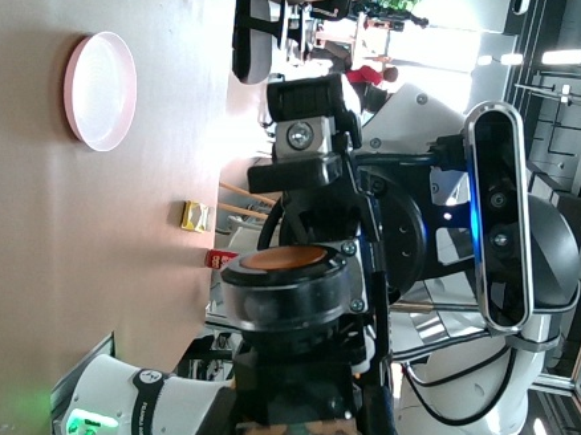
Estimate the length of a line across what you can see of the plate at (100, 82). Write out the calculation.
Real span: about 18.0 cm
Opposite edges: (100, 33), (100, 150)
Span in pixels = 150 - 33 = 117 px
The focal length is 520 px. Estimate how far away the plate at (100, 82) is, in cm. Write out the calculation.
Distance from the camera = focal length * real span / span in pixels = 520 * 18.0 / 117 = 80.0 cm
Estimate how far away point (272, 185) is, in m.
0.176
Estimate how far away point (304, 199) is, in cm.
18.7
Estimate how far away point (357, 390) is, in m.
0.150
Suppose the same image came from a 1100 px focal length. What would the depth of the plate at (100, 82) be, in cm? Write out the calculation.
Distance from the camera = focal length * real span / span in pixels = 1100 * 18.0 / 117 = 169.2 cm
